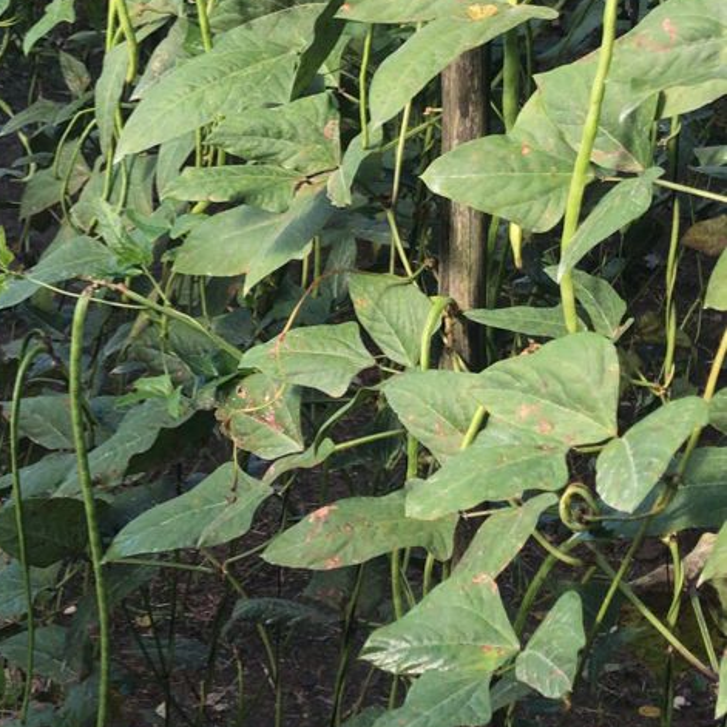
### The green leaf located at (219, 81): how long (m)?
approx. 0.14 m

